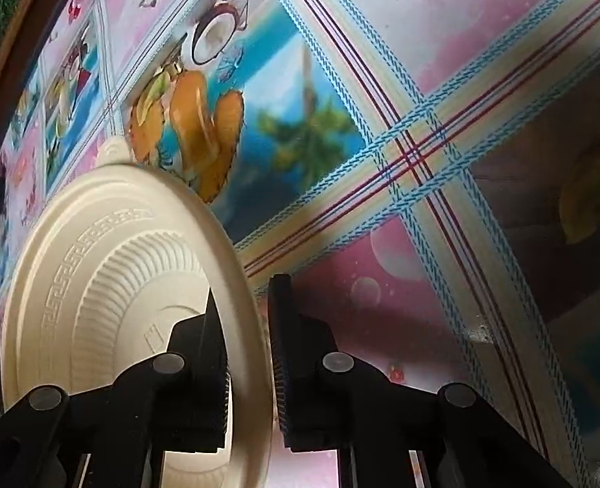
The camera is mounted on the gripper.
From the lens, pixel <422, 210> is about 102 millimeters away.
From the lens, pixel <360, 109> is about 114 millimeters away.
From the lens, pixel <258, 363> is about 92 millimeters away.
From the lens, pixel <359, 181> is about 114 millimeters away.
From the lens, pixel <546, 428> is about 77 millimeters away.
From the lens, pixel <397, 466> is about 59 millimeters away.
